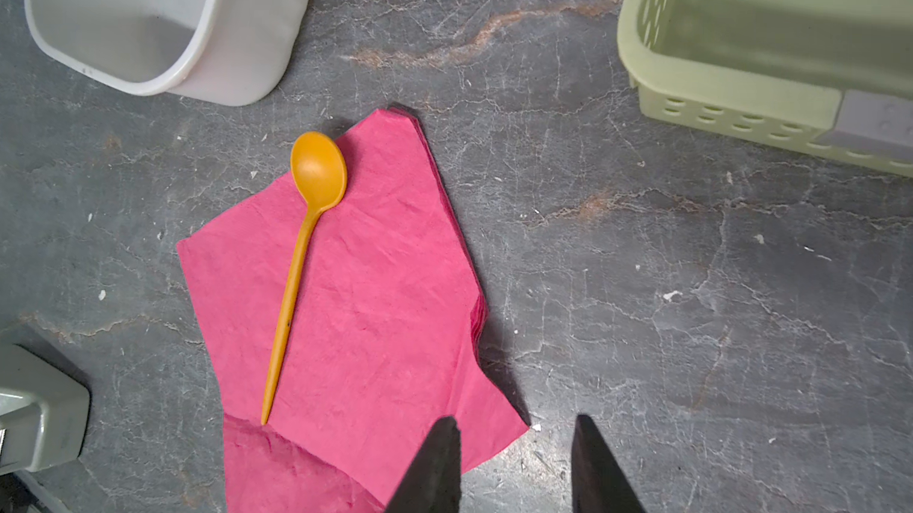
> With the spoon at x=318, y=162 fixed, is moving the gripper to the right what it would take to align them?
no
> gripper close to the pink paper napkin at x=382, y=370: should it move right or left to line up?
left
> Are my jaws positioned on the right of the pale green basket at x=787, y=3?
no
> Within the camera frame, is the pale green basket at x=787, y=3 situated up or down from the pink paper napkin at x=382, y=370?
up
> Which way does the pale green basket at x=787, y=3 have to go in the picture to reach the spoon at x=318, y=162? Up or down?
down
